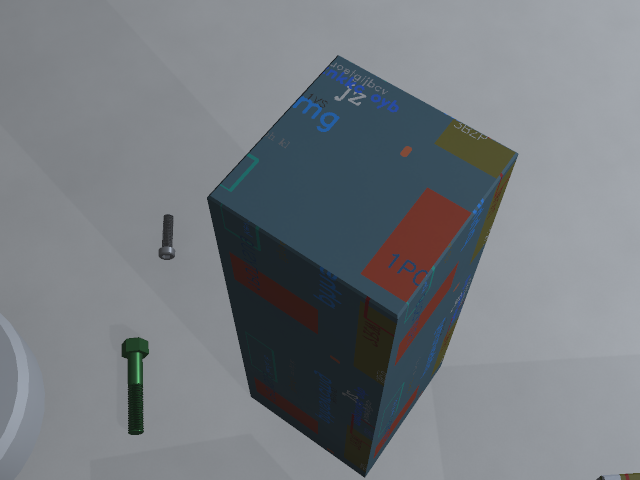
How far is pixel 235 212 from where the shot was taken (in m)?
0.259

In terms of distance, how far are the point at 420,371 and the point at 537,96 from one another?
9.42 inches

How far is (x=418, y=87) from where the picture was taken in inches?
21.03

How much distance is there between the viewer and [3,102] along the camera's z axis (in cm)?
52.8

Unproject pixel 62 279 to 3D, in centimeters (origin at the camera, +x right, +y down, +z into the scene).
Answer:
(-14.5, 2.2, 46.7)

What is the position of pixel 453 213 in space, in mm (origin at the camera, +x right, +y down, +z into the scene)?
(41, -8, 258)

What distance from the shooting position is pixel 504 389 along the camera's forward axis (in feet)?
1.433

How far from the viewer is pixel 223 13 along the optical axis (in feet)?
1.853

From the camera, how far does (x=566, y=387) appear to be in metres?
0.437

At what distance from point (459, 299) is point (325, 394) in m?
0.069

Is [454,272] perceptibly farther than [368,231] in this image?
Yes

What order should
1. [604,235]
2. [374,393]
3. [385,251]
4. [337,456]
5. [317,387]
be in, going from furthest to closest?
1. [604,235]
2. [337,456]
3. [317,387]
4. [374,393]
5. [385,251]

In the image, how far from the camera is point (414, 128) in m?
0.274

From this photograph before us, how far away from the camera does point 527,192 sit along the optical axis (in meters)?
0.496

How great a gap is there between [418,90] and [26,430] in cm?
30.7

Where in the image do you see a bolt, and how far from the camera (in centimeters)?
[135, 381], 42.8 centimeters

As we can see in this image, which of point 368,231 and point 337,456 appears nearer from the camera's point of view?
point 368,231

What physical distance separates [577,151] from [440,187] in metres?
0.277
